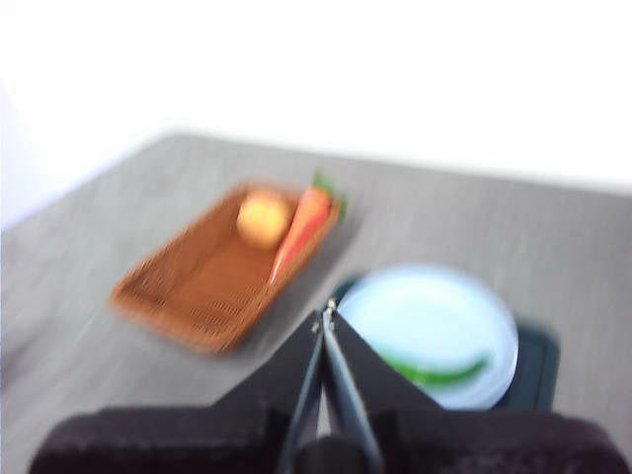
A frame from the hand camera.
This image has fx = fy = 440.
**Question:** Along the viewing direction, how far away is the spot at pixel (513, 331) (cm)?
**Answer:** approx. 46.5cm

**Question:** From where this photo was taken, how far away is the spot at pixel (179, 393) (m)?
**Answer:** approx. 0.495m

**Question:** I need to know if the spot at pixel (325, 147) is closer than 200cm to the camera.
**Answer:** yes

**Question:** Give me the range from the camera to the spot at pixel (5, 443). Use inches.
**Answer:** approx. 18.4in

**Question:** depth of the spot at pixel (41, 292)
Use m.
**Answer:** approx. 0.658m

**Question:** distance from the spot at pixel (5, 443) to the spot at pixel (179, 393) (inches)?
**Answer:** approx. 7.3in

